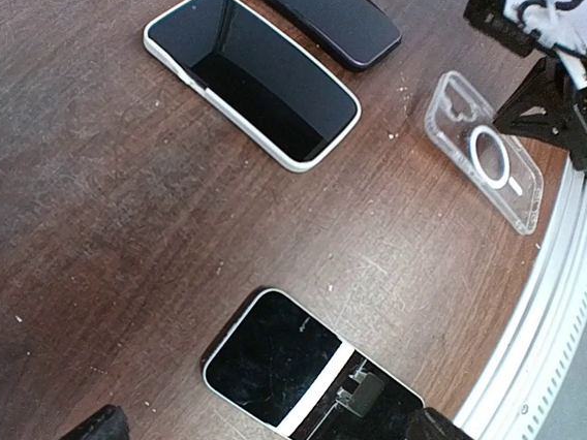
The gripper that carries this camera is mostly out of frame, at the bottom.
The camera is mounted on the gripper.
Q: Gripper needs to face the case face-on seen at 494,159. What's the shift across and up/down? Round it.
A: 20 centimeters right, 6 centimeters up.
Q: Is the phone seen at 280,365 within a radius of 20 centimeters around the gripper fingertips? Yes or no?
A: Yes.
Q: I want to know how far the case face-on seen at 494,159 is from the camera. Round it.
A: Around 26 centimeters.
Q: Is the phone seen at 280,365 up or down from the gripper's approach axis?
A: Down.
